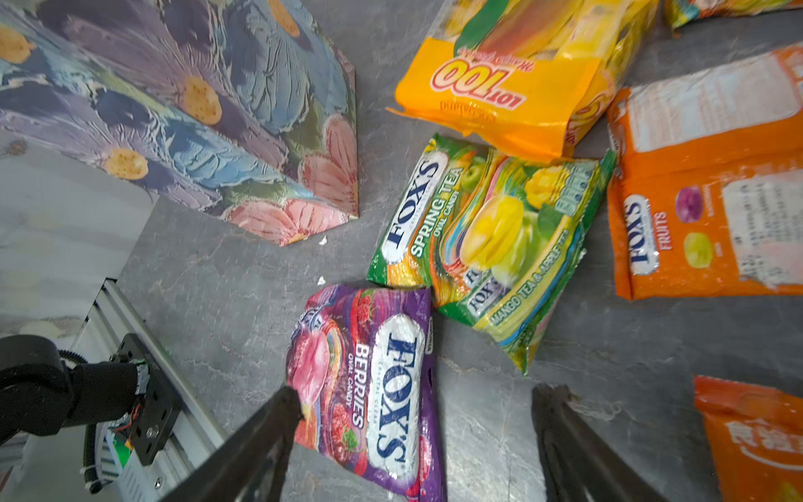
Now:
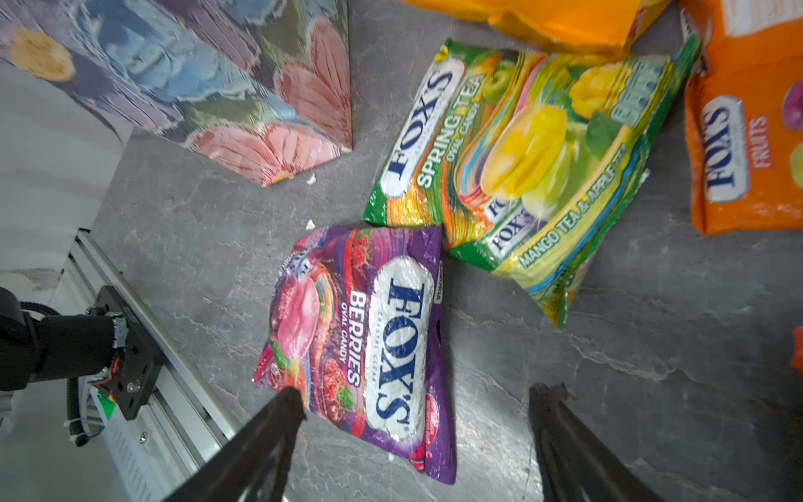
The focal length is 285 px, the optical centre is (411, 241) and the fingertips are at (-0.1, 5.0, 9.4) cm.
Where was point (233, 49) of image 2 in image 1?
[269, 155]
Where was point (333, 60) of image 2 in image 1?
[344, 145]
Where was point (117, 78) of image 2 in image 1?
[178, 174]
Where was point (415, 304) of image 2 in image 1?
[410, 355]
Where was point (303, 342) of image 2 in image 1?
[314, 388]
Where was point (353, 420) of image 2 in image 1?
[356, 460]
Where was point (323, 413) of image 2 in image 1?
[330, 453]
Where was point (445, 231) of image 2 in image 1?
[434, 292]
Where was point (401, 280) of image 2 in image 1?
[398, 335]
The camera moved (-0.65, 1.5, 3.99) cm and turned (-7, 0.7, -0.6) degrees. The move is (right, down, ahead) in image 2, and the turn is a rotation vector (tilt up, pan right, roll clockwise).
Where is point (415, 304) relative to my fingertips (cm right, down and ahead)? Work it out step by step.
Match in image 1: (410, 355)
Lens distortion: small, but non-square pixels can throw off triangulation
Depth ≈ 15.7 cm
Right of the camera ≈ 0.2 cm
Down from the camera ≈ 3.3 cm
From the fingertips = (right, down, depth) - fingertips = (0.2, 3.3, 15.7) - (-0.1, 5.0, 9.4) = (0.3, -1.7, 6.3) cm
Between the fingers? no
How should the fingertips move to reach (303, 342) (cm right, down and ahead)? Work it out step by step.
Match in image 1: (314, 388)
Lens distortion: small
Corrected for the turn = (314, 388) rotated by (7, -0.7, 0.6) degrees = (314, 346)
Disparity in x = 314 - 303 = 11 px
Pixels from centre = 314 - 411 = -97 px
Depth = (focal length × move right - pixels from centre × move ahead) / disparity = (285 × (-0.65) - (-97) × 3.99) / 11 = (-185.25 - (-387.03)) / 11 = 201.78 / 11 = 18.3 cm
Right of the camera ≈ -7.1 cm
Down from the camera ≈ 6.2 cm
From the fingertips = (right, down, depth) - fingertips = (-7.1, 6.2, 18.3) - (-0.1, 5.0, 9.4) = (-7.0, 1.2, 8.9) cm
Between the fingers? no
